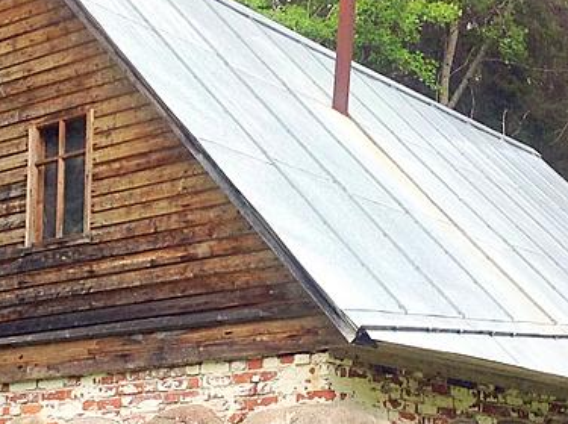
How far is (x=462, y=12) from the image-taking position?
2526 cm

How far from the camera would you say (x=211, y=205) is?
757 cm

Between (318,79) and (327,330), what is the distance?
4986 mm

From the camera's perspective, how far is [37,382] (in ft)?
27.0

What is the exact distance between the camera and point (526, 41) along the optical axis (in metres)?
26.0

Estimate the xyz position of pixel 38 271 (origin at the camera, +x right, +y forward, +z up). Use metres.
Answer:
(-1.76, 8.50, -0.43)

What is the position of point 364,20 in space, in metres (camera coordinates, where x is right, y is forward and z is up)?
(1.44, 21.81, 3.42)

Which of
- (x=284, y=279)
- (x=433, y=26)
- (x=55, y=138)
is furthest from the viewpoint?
(x=433, y=26)

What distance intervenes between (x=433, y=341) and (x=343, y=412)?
667mm

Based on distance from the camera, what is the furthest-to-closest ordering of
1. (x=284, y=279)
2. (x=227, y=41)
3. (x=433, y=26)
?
(x=433, y=26) > (x=227, y=41) > (x=284, y=279)

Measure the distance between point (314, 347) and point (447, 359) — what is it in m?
0.80

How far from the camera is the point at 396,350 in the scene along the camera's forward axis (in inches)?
264

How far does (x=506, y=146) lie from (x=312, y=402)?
9134 millimetres

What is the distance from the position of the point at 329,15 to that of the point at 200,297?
15.4 meters

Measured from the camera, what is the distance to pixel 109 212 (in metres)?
8.14

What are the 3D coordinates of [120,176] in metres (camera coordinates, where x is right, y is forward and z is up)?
(-1.11, 8.13, 0.24)

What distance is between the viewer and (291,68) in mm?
11016

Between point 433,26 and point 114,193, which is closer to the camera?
point 114,193

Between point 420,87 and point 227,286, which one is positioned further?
point 420,87

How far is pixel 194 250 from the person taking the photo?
7588 millimetres

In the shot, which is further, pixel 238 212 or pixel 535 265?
pixel 535 265

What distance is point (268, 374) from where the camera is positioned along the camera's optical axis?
23.2 ft

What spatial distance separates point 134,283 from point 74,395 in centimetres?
89
